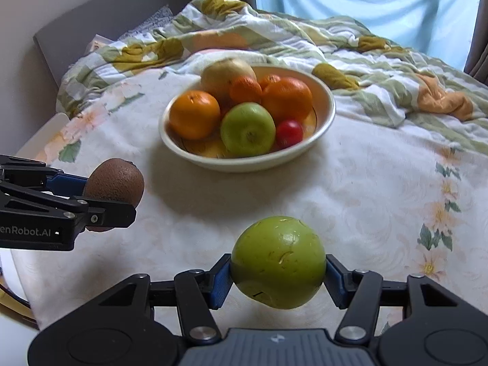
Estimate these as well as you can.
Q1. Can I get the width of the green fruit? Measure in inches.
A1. 1.8 inches

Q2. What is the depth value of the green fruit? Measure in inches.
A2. 4.4 inches

